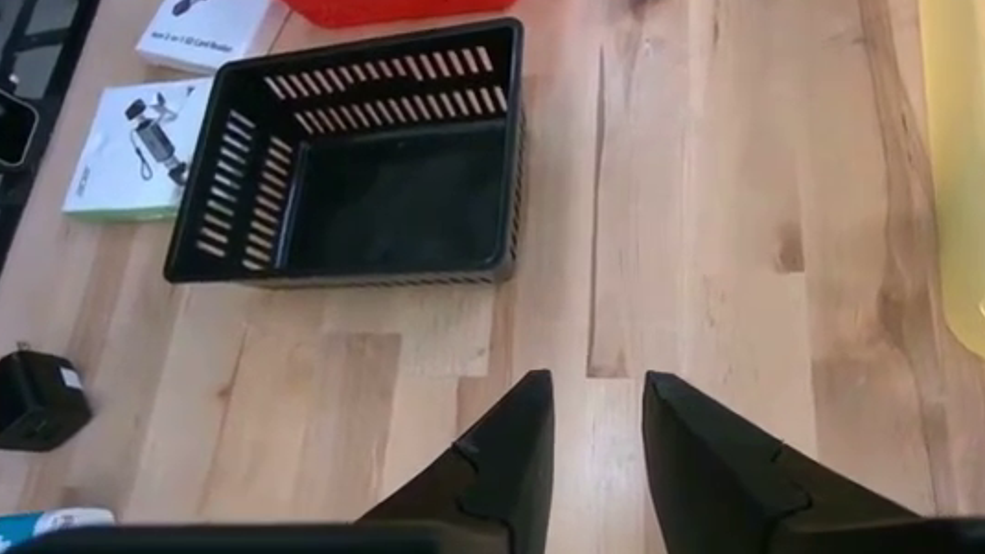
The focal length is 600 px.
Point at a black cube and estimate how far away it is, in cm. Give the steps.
Pixel: (28, 392)
Endpoints: (15, 353), (48, 449)
Size in the image = √((48 - 15)² + (449 - 353)²) = 102 px
True size ≈ 5.1 cm
Depth = focal length · true size / size in the image = 600 · 5.1 / 102 = 30.0 cm
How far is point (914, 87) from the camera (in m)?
0.253
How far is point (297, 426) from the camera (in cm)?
27.6
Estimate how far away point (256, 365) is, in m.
0.292
